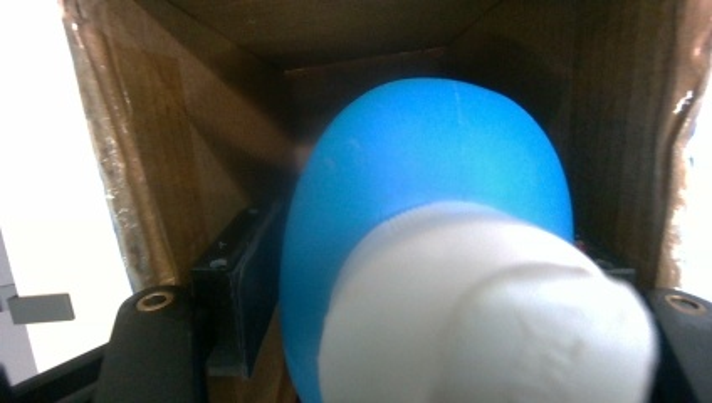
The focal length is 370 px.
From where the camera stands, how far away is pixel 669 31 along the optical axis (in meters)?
0.06

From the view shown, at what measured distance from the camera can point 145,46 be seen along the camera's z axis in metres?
0.07

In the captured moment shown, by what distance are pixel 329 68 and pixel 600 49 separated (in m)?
0.16

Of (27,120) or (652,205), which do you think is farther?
(27,120)

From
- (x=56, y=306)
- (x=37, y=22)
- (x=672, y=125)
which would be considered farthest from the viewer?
(x=56, y=306)

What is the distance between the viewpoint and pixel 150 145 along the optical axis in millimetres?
70

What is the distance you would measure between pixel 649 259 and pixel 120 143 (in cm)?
9.6

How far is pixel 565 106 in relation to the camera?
84 mm

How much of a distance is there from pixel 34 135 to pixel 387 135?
0.911ft

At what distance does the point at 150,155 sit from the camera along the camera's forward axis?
6.9 centimetres

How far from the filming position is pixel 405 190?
0.07 metres

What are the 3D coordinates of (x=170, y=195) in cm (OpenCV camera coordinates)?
(-3.6, -0.1, 7.1)

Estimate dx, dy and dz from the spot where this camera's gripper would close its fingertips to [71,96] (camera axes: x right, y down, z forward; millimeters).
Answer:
(-195, -76, 122)

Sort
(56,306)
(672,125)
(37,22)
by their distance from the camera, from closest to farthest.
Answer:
(672,125)
(37,22)
(56,306)

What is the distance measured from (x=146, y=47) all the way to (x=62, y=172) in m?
0.24

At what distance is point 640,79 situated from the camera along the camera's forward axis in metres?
0.07

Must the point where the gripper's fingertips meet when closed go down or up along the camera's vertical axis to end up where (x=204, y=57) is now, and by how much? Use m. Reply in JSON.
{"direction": "up", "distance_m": 0.044}

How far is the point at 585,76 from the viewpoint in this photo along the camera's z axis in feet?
0.27

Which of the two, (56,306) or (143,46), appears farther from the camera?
(56,306)

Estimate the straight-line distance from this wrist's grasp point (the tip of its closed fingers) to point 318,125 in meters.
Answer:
0.13

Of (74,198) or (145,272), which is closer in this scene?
(145,272)

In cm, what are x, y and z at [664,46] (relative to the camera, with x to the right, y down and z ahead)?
(5.2, -2.6, 6.1)

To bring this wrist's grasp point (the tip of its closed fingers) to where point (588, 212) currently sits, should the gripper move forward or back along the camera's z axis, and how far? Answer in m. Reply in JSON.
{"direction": "back", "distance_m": 0.034}

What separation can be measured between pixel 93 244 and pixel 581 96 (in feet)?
0.98

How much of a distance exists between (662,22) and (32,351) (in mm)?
395

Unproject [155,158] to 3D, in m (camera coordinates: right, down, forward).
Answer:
(-0.038, -0.008, 0.068)

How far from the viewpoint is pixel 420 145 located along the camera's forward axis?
0.249 ft
